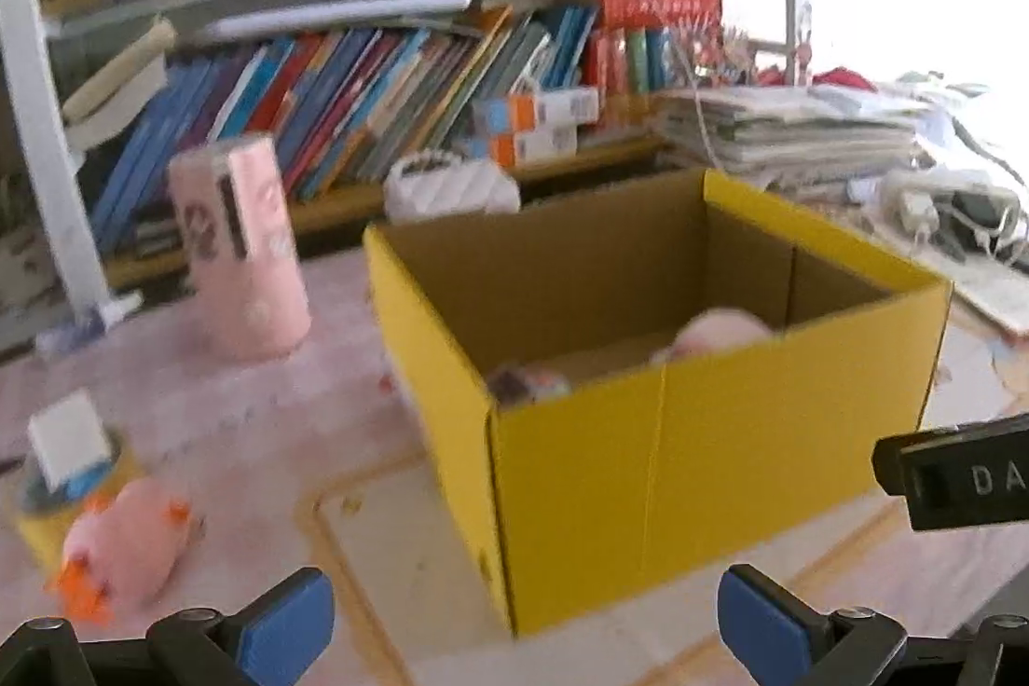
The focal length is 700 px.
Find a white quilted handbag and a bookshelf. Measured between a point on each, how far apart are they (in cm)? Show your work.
White quilted handbag: pixel (452, 190), depth: about 67.2 cm
Bookshelf: pixel (387, 74), depth: about 70.7 cm
Offset across the image: about 17.7 cm
Depth offset = 70.7 - 67.2 = 3.5 cm
Distance = sqrt(offset across the image^2 + depth offset^2) = sqrt(17.7^2 + 3.5^2) = 18.0 cm
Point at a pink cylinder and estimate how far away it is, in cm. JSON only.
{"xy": [242, 246], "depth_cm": 45.7}
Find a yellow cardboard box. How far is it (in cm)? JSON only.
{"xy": [713, 474], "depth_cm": 27.6}
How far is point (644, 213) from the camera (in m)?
0.446
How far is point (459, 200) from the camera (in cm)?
66.3
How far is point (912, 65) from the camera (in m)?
1.386
